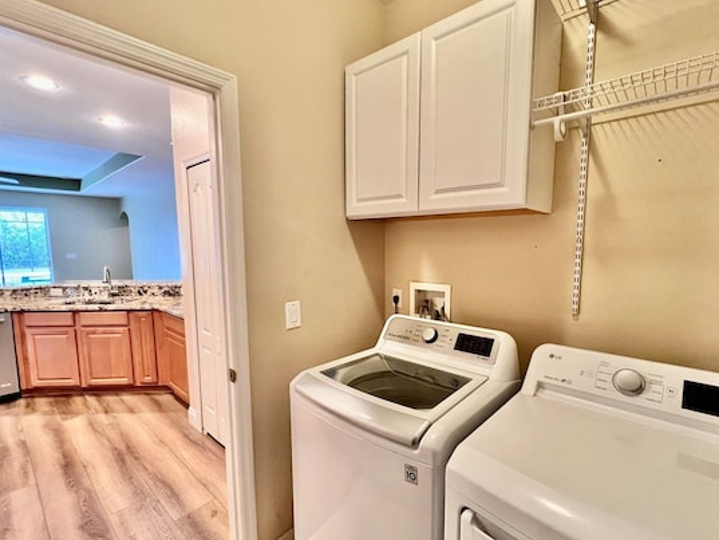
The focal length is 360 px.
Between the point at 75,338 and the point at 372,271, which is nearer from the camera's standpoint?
the point at 372,271

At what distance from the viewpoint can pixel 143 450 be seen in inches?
98.2

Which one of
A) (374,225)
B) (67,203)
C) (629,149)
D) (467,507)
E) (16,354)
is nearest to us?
(467,507)

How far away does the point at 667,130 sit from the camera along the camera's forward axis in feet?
3.59

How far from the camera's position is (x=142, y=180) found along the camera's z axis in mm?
5706

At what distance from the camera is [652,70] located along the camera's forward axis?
1.02 meters

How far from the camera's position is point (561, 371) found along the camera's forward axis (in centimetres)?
110

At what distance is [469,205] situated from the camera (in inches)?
49.7

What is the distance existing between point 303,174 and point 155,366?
2.81 m

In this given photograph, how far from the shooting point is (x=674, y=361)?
1090 millimetres

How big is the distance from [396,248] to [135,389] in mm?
3113

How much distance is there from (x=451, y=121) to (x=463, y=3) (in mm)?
652

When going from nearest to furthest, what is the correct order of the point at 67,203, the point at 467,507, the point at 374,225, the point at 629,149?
the point at 467,507 → the point at 629,149 → the point at 374,225 → the point at 67,203

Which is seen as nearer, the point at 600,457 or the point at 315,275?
the point at 600,457

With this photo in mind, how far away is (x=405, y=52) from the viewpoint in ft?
4.67

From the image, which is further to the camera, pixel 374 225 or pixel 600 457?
pixel 374 225

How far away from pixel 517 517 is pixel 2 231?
29.7 feet

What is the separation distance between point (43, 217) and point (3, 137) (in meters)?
3.84

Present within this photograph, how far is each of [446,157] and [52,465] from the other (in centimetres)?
302

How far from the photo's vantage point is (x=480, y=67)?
1213 millimetres

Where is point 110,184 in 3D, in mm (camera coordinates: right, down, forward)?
(-4038, -1386, 6080)

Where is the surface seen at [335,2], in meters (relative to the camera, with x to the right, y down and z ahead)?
(-0.10, -1.18, 1.63)

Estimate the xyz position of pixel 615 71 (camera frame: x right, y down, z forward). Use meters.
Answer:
(0.87, -0.67, 1.19)
